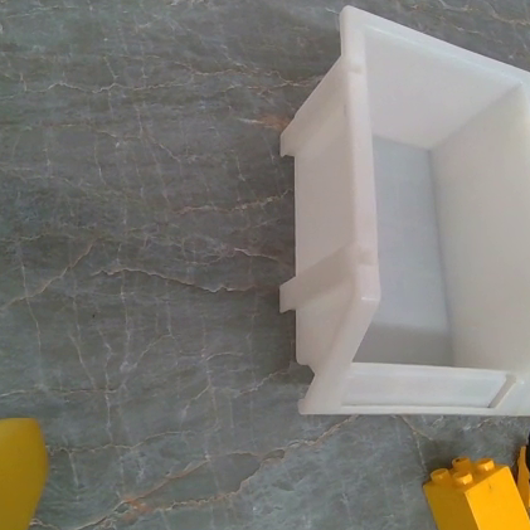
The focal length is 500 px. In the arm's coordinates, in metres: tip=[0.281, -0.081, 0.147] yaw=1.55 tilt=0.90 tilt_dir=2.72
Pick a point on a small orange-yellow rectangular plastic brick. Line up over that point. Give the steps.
Small orange-yellow rectangular plastic brick: pixel (481, 518)
Where the gripper would land: (145, 440)
Error right in the picture ≈ 0.150 m
Error up in the picture ≈ -0.036 m
Picture right, in the arm's axes = (cos(yaw), sin(yaw)) = (cos(1.55), sin(1.55)) = (0.021, 1.000)
Picture up, in the arm's axes = (-sin(yaw), cos(yaw)) = (-1.000, 0.021)
Move = error right × picture right + error up × picture up = 0.150 × (0.021, 1.000) + (-0.036) × (-1.000, 0.021) = (0.039, 0.149) m
Goal = tip + move = (0.281, -0.081) + (0.039, 0.149) = (0.320, 0.068) m
Length of the move = √(0.039² + 0.149²) = 0.154 m
Lined up before the move (within 0.02 m)? 0.154 ≥ 0.02, so no
